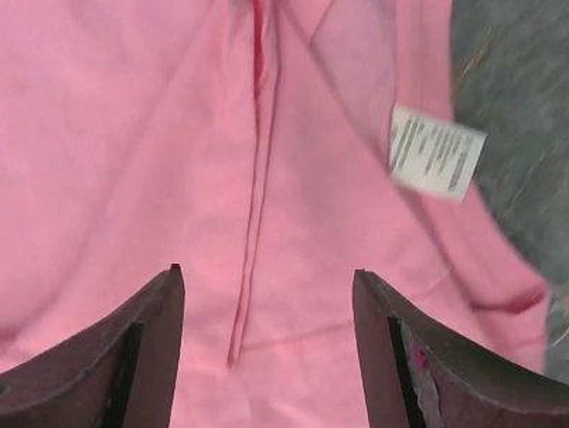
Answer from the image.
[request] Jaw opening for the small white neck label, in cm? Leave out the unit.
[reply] 3.7
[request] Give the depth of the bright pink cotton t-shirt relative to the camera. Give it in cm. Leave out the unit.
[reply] 25.1
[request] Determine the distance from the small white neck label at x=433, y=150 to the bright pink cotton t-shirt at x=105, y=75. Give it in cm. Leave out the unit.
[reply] 15.0
